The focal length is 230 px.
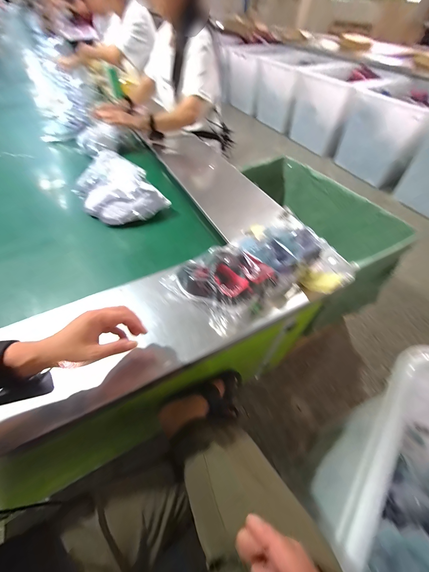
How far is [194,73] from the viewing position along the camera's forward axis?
93.3 cm

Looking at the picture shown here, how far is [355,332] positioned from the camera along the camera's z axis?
1.21m

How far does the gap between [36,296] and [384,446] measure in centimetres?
80.1

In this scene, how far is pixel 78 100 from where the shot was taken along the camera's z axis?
1.39 m

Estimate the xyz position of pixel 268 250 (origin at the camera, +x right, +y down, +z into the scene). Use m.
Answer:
(0.130, -0.086, 0.542)

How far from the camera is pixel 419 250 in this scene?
1.69 m

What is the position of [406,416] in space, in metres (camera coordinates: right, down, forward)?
(0.502, 0.340, 0.592)

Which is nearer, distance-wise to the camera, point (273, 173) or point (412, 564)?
point (412, 564)

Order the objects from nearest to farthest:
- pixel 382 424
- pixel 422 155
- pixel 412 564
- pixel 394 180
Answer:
1. pixel 382 424
2. pixel 412 564
3. pixel 422 155
4. pixel 394 180

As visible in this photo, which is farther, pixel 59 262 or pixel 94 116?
pixel 94 116

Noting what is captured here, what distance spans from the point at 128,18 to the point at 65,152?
92.3cm

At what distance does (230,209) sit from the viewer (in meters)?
1.16

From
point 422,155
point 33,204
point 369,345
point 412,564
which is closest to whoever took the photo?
point 412,564

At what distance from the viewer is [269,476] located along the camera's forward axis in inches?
13.98

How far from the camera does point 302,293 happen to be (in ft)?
1.73

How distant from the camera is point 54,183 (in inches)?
38.14

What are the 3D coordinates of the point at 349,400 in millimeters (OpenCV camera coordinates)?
(558, 471, 933)

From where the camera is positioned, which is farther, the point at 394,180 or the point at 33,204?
the point at 394,180

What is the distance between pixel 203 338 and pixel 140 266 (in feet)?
1.04

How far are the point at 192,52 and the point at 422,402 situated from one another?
56.93 inches

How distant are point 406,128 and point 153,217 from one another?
243.7 cm

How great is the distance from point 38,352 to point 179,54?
50.60 inches

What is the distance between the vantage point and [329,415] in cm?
95.7
